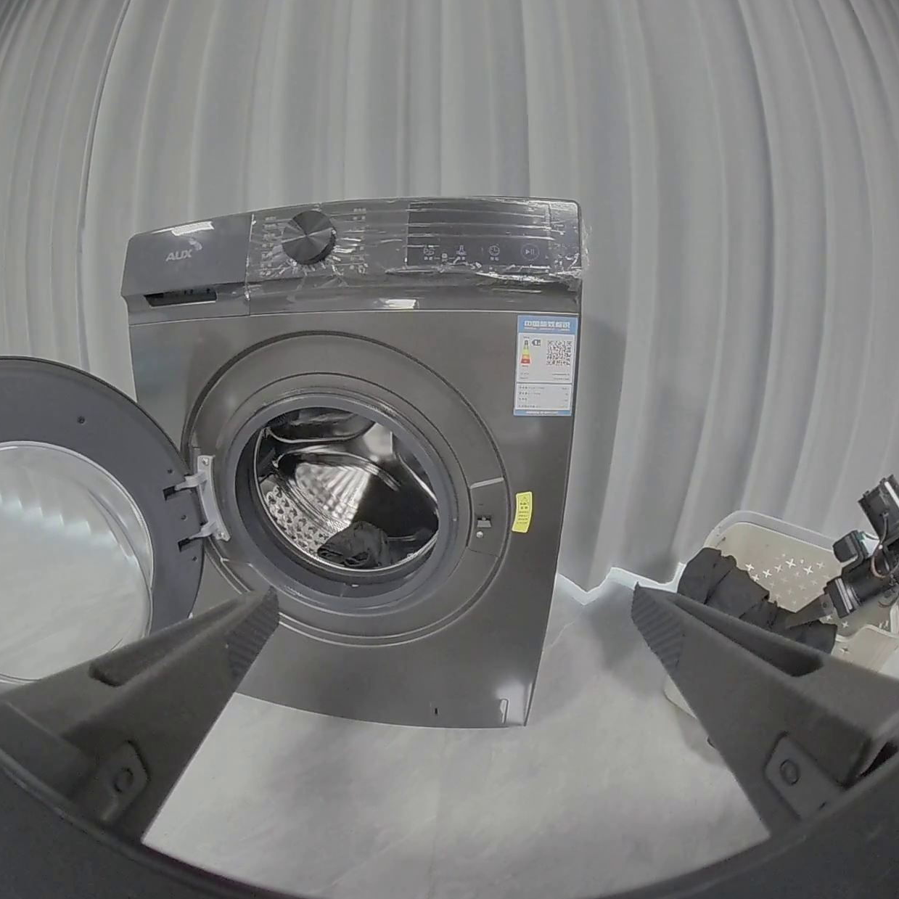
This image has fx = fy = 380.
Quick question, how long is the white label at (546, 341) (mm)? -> 110 millimeters
